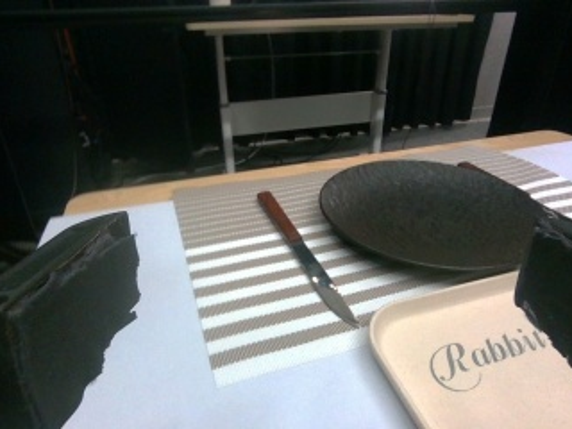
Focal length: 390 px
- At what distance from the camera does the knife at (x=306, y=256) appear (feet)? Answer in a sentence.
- From the look of it, the knife at (x=306, y=256) is 1.1 ft from the camera.
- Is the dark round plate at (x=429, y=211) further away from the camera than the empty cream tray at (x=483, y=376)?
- Yes
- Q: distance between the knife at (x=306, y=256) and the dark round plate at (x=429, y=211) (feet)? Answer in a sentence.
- Between the knife at (x=306, y=256) and the dark round plate at (x=429, y=211), the distance is 0.5 ft.
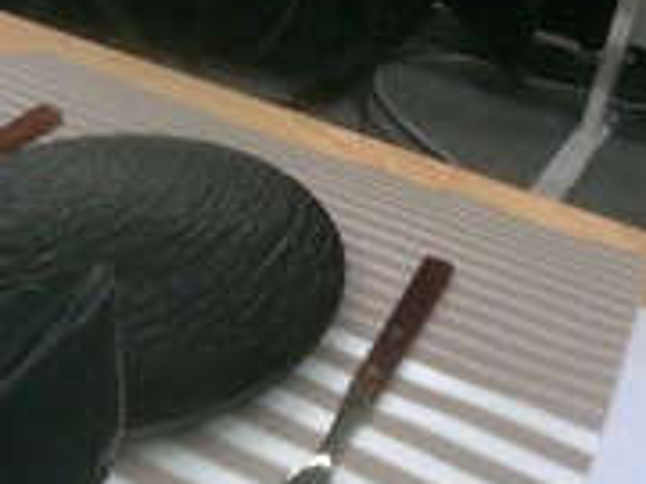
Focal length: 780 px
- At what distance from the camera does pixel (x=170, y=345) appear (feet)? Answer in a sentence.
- From the look of it, pixel (x=170, y=345) is 1.1 ft from the camera.
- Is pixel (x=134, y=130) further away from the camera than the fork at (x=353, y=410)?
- Yes
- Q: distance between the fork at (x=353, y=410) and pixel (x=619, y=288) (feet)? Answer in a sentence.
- Between the fork at (x=353, y=410) and pixel (x=619, y=288), the distance is 0.6 ft.
